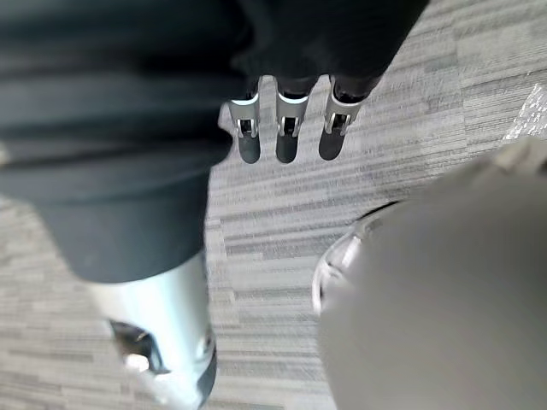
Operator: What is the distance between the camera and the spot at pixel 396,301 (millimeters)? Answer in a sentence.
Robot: The estimated depth of the spot at pixel 396,301 from the camera is 167mm.
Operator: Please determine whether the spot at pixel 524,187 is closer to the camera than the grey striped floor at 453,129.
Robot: yes
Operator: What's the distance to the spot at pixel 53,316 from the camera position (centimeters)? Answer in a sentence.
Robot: In camera coordinates, the spot at pixel 53,316 has a depth of 88.7cm.
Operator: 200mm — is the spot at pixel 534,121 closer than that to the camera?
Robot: no
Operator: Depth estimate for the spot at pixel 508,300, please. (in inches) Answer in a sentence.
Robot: In this image, the depth of the spot at pixel 508,300 is roughly 4.8in.
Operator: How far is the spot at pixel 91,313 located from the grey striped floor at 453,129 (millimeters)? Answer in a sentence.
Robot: In the real scene, the spot at pixel 91,313 and the grey striped floor at 453,129 are separated by 1071mm, point to point.
